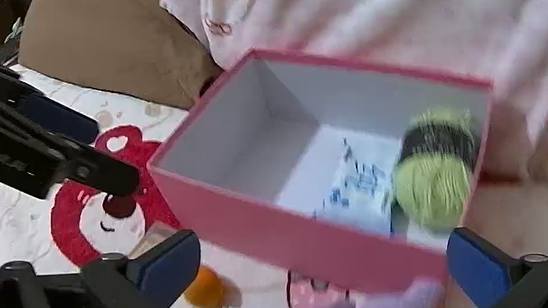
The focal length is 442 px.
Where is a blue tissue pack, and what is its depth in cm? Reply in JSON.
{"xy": [358, 188], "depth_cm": 45.3}
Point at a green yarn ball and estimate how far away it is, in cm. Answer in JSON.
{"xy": [434, 170], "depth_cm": 39.0}
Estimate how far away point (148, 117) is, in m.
0.617
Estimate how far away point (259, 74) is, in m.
0.535
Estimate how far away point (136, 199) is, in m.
0.504
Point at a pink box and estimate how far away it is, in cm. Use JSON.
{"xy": [281, 229], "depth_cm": 35.5}
